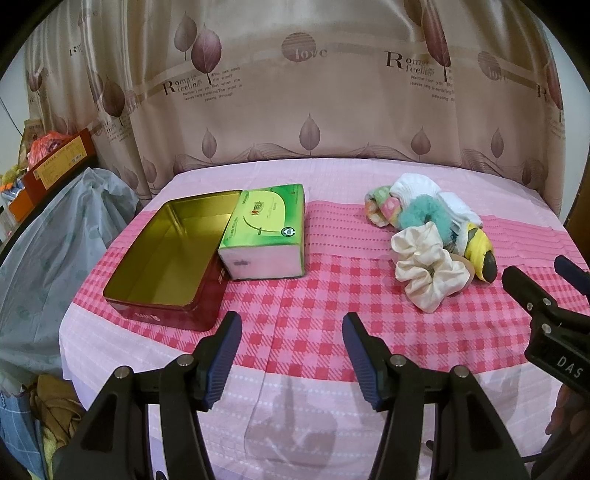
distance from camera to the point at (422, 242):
0.22 m
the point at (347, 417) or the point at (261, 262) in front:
The point at (347, 417)
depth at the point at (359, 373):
0.08 m
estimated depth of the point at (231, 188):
0.49 m
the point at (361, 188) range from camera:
0.42 m
